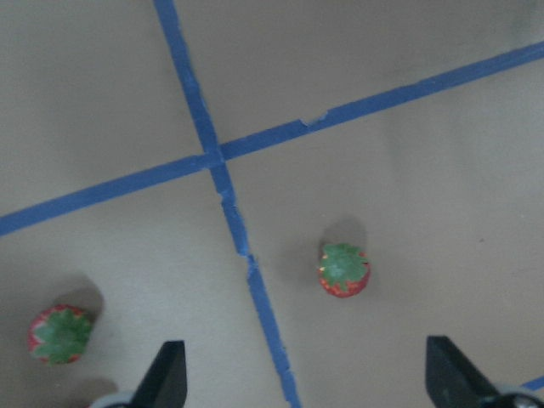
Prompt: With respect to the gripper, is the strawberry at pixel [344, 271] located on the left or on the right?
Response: right

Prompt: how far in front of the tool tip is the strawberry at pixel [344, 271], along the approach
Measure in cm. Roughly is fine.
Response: 6

